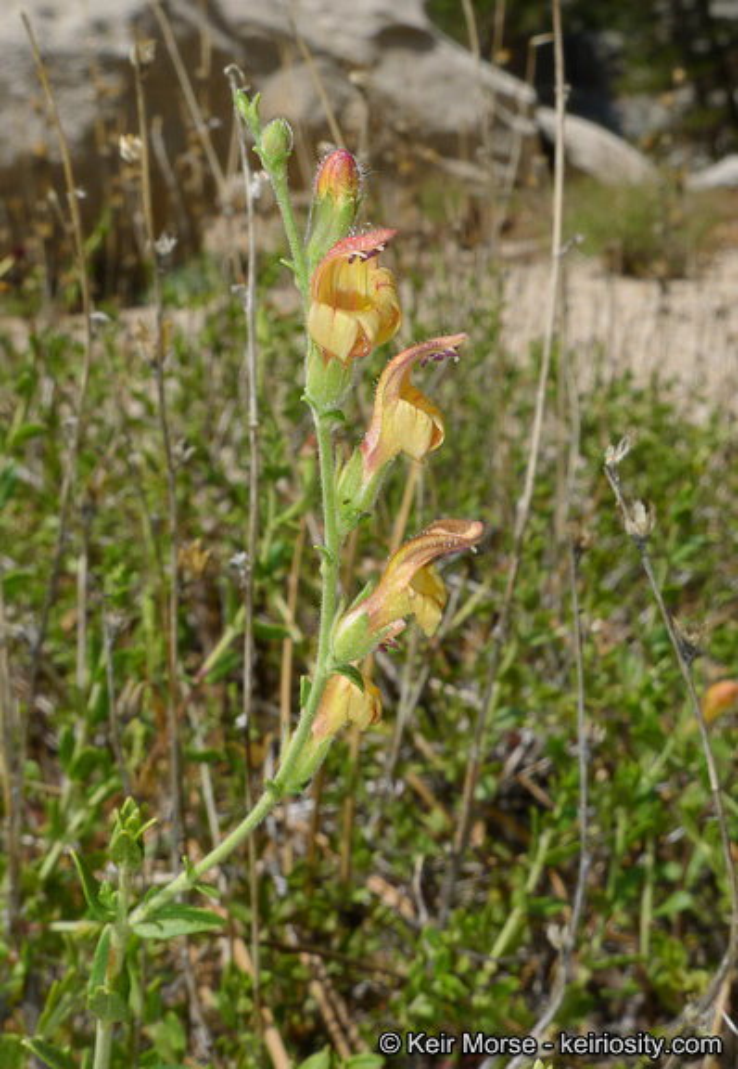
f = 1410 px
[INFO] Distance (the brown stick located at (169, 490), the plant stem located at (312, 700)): 1.9 inches
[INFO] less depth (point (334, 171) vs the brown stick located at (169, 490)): point (334, 171)
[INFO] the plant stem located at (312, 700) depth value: 4.9 inches
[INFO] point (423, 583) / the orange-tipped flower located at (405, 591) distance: 0.1 inches
